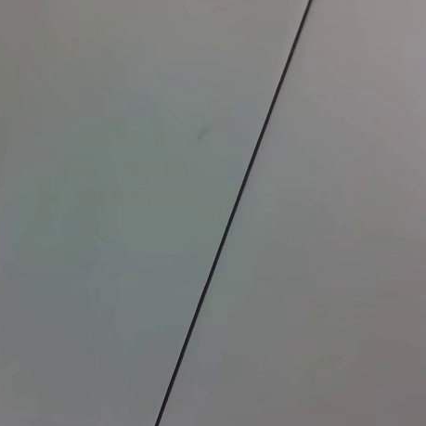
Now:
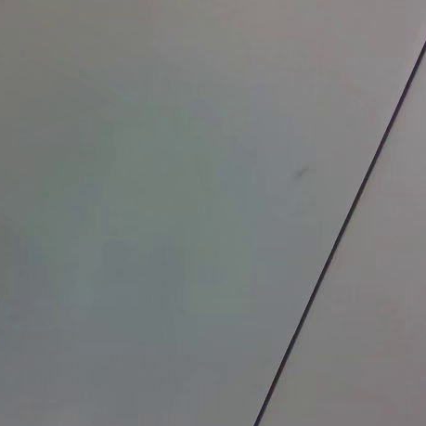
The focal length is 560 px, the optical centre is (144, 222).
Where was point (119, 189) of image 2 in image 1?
[29, 156]
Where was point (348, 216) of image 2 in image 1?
[249, 167]
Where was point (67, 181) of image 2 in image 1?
out of view
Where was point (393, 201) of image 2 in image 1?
[288, 151]
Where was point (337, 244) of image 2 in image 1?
[240, 194]
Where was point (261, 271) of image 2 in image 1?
[172, 225]
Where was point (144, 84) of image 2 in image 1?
[46, 51]
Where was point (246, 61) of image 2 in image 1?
[144, 24]
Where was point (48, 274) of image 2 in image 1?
out of view
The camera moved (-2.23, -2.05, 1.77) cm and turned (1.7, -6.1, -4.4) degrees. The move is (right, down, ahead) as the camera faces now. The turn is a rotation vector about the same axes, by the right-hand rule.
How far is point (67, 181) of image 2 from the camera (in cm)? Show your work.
Same point in image 1: out of view, so can't triangulate
Depth: about 50.0 cm
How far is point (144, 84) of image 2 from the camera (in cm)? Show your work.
Same point in image 1: (46, 51)
Lens distortion: small
Corrected for the turn = (46, 51) rotated by (-1.7, 6.1, 4.4) degrees = (120, 66)
Parallax in x = 120 - 144 = -24 px
Pixels from centre = 120 - 144 = -24 px
Depth = (focal length * move right - pixels from centre * move ahead) / parallax = (560 * (-2.23) - (-24) * 1.77) / (-24) = (-1248.8 - (-42.48)) / (-24) = -1206.32 / (-24) = 50.3 cm
